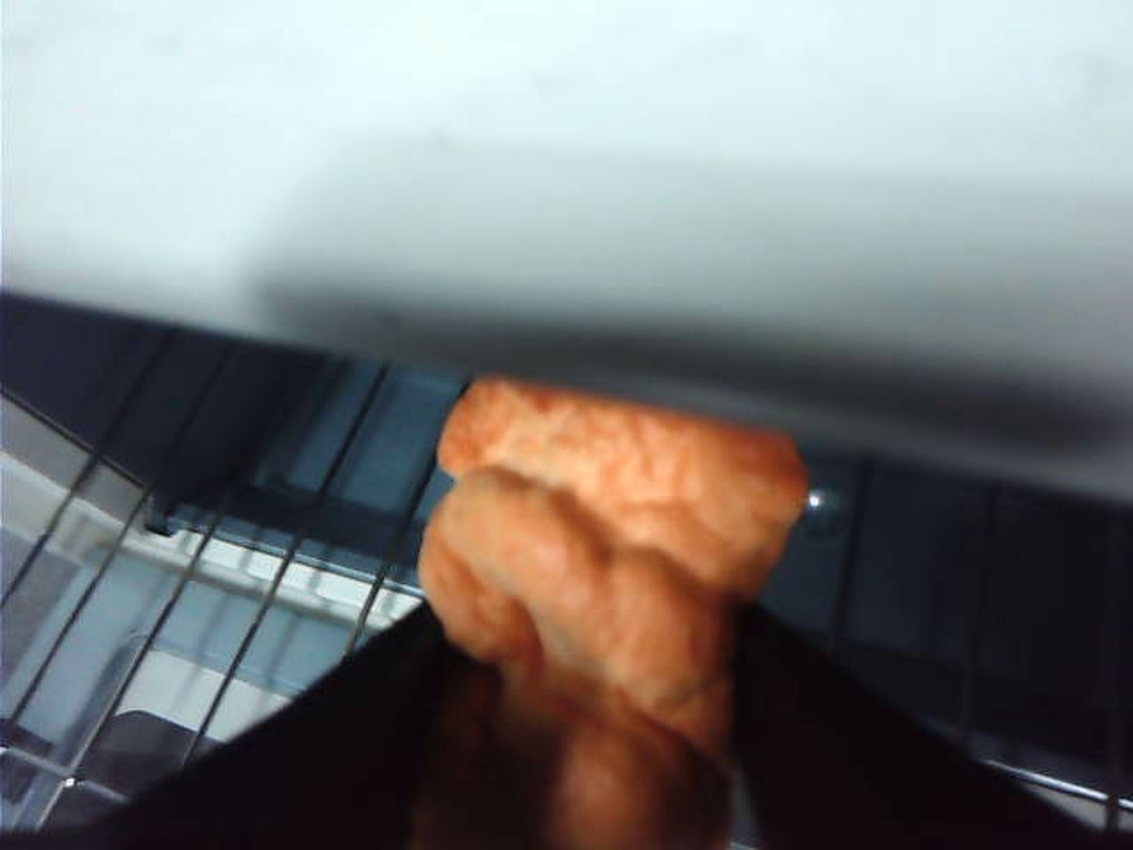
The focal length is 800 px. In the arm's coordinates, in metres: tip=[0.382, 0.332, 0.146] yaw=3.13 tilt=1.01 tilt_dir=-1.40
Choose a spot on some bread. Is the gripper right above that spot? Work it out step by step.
Bread: at (611, 533)
Spot straight below the gripper: (586, 614)
Offset right in the picture ~ 0.011 m
Offset up in the picture ~ -0.002 m
Picture right, in the arm's axes = (cos(yaw), sin(yaw)) = (cos(3.13), sin(3.13)) = (-1.000, 0.012)
Picture up, in the arm's axes = (-sin(yaw), cos(yaw)) = (-0.012, -1.000)
Move = offset right * picture right + offset up * picture up = 0.011 * (-1.000, 0.012) + (-0.002) * (-0.012, -1.000) = (-0.011, 0.002) m
Target = tip + move = (0.382, 0.332) + (-0.011, 0.002) = (0.371, 0.334) m
Length of the move = sqrt((-0.011)**2 + 0.002**2) = 0.011 m
Lined up (within 0.02 m)? 0.011 < 0.02, so yes
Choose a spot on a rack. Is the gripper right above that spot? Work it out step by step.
Rack: at (215, 587)
Spot straight below the gripper: (586, 614)
Offset right in the picture ~ -0.124 m
Offset up in the picture ~ 0.045 m
Picture right, in the arm's axes = (cos(yaw), sin(yaw)) = (cos(3.13), sin(3.13)) = (-1.000, 0.012)
Picture up, in the arm's axes = (-sin(yaw), cos(yaw)) = (-0.012, -1.000)
Move = offset right * picture right + offset up * picture up = -0.124 * (-1.000, 0.012) + 0.045 * (-0.012, -1.000) = (0.123, -0.046) m
Target = tip + move = (0.382, 0.332) + (0.123, -0.046) = (0.505, 0.286) m
Length of the move = sqrt(0.123**2 + (-0.046)**2) = 0.131 m
Lined up (within 0.02 m)? 0.131 >= 0.02, so no
